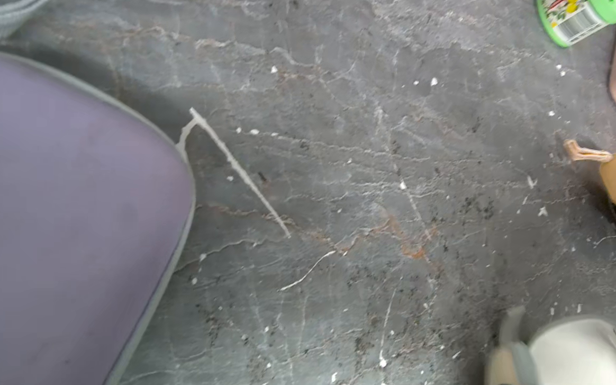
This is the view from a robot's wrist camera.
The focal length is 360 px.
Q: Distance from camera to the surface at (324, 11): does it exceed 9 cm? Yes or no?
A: yes
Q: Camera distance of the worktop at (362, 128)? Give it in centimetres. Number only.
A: 20.8
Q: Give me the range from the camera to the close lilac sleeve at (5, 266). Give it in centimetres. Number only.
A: 10.9
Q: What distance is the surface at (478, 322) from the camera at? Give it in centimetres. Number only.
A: 20.9
